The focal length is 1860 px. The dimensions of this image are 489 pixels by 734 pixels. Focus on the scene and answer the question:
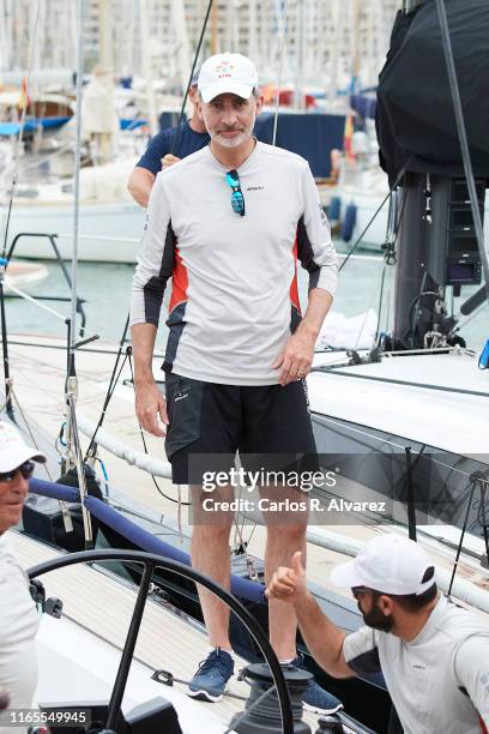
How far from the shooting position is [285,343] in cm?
486

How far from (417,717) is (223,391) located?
4.26 feet

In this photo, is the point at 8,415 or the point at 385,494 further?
the point at 8,415

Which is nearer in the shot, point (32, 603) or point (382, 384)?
point (32, 603)

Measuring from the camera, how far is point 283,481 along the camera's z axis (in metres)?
4.82

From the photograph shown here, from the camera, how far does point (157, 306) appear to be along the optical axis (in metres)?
5.08

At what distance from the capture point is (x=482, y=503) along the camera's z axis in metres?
5.73

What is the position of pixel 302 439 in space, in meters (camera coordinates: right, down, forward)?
(0.15, 0.19, 4.90)

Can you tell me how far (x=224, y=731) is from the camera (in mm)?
4357

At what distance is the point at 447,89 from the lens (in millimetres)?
7793

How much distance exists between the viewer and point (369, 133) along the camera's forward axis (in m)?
39.5

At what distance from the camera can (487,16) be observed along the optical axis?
25.8ft

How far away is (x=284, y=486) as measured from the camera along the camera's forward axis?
4.83m

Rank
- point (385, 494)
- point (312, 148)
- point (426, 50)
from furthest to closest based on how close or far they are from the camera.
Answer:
1. point (312, 148)
2. point (426, 50)
3. point (385, 494)

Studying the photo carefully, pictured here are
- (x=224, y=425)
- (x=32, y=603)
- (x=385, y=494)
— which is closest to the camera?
(x=32, y=603)

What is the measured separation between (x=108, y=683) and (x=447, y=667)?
108 centimetres

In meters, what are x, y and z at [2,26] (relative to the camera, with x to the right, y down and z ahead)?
(-5.05, -7.11, 38.96)

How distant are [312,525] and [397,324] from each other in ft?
9.36

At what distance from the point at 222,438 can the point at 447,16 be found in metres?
3.72

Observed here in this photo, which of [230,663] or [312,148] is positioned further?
[312,148]

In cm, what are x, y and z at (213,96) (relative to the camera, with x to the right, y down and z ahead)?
(-8, -68, 470)

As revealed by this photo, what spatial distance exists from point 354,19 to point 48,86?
8104 millimetres

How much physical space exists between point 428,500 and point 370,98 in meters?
35.1
